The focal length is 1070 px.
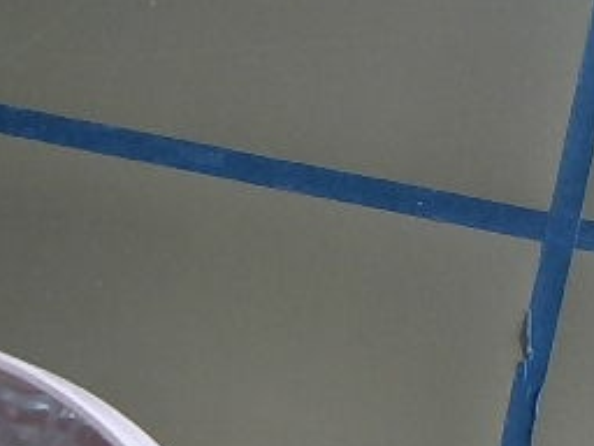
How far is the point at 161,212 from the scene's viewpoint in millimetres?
376

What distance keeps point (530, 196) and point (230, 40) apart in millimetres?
115

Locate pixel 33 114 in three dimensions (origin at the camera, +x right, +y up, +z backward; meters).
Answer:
(-0.089, 0.037, -0.390)

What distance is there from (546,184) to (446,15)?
0.066 m

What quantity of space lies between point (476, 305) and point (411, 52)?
0.088 m

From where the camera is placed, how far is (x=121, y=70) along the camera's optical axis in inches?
15.14

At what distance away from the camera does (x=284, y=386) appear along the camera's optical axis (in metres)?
0.360

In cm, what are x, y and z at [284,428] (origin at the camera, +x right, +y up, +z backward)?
(-0.4, -6.8, -35.9)

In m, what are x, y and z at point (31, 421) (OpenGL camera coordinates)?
(-0.077, -0.059, -0.330)

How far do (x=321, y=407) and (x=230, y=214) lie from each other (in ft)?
0.235

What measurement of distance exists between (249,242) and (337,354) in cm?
4.8

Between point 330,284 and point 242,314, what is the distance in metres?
0.031

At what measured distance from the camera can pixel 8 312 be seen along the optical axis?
0.386m

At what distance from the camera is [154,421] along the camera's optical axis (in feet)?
1.212

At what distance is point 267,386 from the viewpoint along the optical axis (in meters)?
0.361

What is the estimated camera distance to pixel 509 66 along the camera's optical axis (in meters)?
0.353

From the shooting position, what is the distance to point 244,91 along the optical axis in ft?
1.225

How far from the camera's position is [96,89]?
1.267ft
